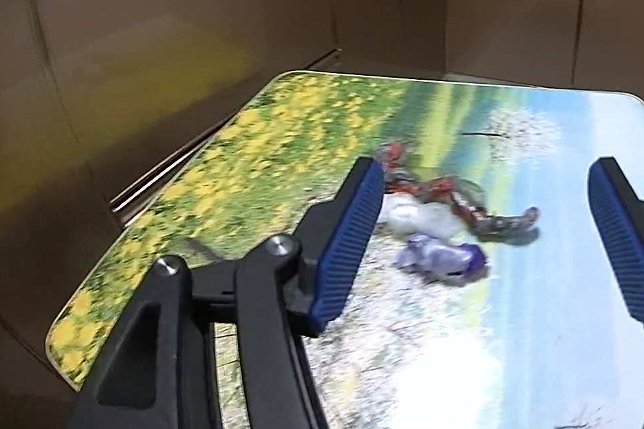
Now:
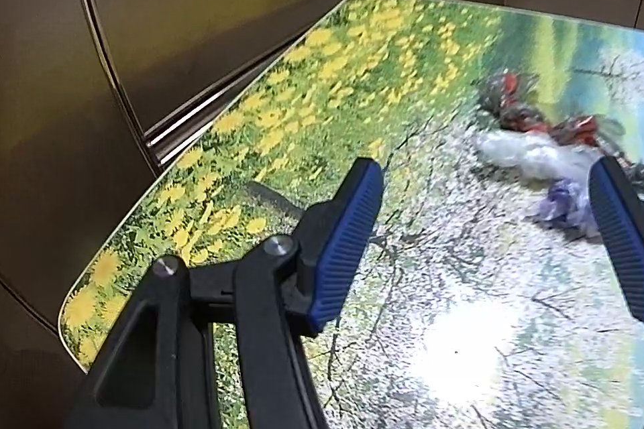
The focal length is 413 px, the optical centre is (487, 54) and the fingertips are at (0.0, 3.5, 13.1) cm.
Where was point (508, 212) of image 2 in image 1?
[378, 259]
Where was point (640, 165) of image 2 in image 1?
[497, 217]
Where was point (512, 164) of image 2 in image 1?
[384, 221]
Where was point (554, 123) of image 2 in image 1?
[421, 185]
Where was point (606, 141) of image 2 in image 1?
[466, 198]
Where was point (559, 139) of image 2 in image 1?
[421, 198]
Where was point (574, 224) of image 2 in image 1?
[426, 269]
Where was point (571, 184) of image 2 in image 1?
[419, 237]
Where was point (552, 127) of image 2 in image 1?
[416, 189]
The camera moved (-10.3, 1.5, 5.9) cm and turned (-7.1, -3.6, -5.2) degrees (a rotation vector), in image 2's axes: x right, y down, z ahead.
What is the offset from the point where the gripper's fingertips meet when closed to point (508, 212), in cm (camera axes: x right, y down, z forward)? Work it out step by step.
Match in image 1: (378, 259)
Lens distortion: too large to triangulate
Depth: about 28.6 cm
Right of the camera: about 1.5 cm
Down from the camera: about 11.5 cm
From the fingertips = (right, down, depth) - fingertips = (1.5, 11.5, 28.6) - (0.0, 3.5, 13.1) = (1.5, 8.0, 15.5) cm
Would closing now pinch that exact spot? no
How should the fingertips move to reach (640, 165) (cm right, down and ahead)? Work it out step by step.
Match in image 1: (497, 217)
Lens distortion: too large to triangulate
Depth: about 30.6 cm
Right of the camera: about 12.3 cm
Down from the camera: about 8.8 cm
From the fingertips = (right, down, depth) - fingertips = (12.3, 8.8, 30.6) - (0.0, 3.5, 13.1) = (12.3, 5.3, 17.5) cm
Would closing now pinch that exact spot? no
